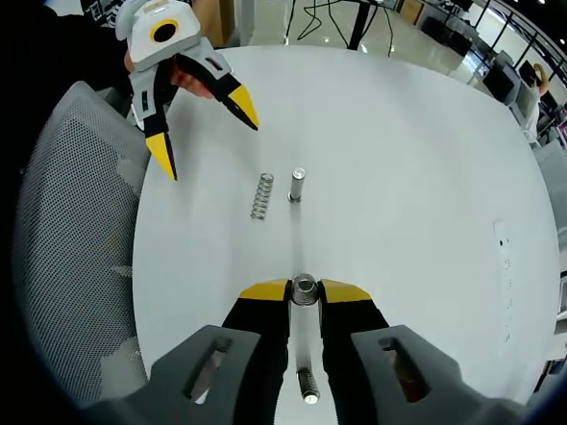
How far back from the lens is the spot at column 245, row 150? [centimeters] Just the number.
26.1

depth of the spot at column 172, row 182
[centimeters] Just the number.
24.2

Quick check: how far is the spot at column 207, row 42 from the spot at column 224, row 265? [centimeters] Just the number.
24.8

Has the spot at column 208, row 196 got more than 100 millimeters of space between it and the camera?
Yes.

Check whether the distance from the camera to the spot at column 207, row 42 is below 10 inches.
Yes.

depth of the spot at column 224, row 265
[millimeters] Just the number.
208

